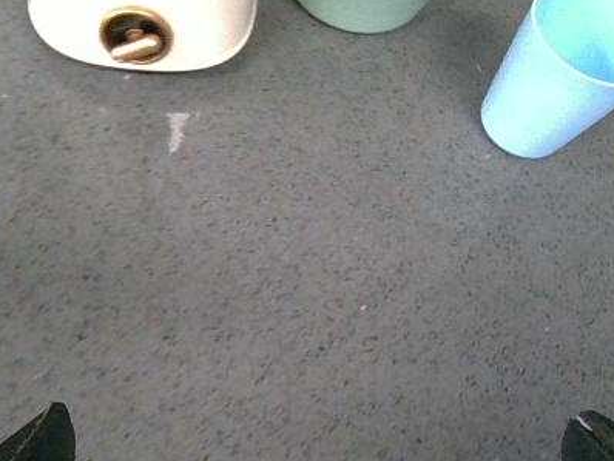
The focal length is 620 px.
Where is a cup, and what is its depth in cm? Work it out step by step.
Position in the image: (590, 45)
Endpoints: (526, 15), (601, 117)
Size in pixels = sqrt((601 - 526)^2 + (117 - 15)^2) = 127 px
Physical size: about 7.0 cm
Depth = focal length * physical size / size in pixels = 620 * 7.0 / 127 = 34.2 cm
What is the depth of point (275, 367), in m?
0.32
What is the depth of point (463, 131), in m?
0.40
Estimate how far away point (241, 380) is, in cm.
31.0
